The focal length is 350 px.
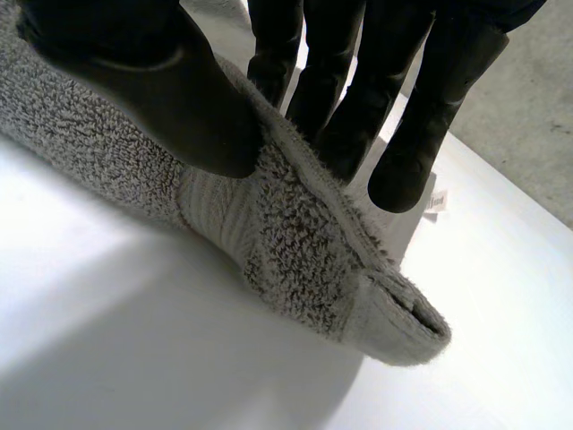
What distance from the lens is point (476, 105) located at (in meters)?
0.619

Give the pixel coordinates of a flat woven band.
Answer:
(218,216)

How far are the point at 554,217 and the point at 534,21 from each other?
0.321 meters

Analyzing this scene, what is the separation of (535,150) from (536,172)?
0.038 m

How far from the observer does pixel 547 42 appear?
542 millimetres

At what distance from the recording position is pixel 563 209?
1.969 feet

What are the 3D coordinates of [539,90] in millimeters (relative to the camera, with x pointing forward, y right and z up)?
(566, 415, 196)

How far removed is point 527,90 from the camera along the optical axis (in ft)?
1.882

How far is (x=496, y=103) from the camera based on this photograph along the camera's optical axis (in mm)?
602

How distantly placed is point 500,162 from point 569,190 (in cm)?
11.3

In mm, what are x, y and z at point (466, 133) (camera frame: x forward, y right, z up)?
(641, 334, 144)

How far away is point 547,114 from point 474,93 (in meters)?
0.116

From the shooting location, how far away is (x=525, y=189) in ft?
2.028

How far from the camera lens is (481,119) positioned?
0.622m

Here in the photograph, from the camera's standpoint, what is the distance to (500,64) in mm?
582
